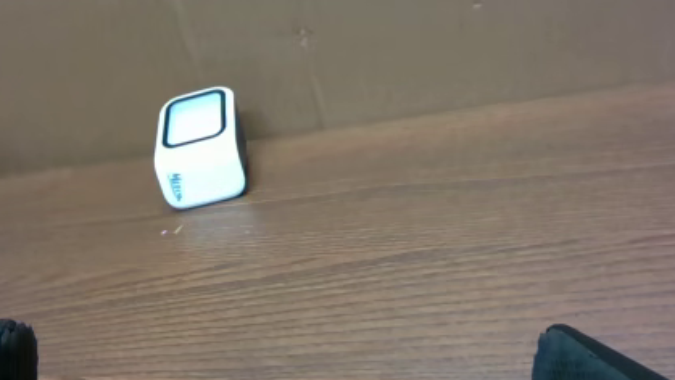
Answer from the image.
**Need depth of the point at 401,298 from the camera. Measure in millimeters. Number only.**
373

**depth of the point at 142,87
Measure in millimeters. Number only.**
668

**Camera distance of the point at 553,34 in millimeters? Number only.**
553

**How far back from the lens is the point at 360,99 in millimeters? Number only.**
625

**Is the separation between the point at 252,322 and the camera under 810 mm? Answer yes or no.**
Yes.

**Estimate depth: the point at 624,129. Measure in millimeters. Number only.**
500

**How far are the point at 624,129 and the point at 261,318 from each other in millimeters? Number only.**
369

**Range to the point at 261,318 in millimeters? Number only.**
383

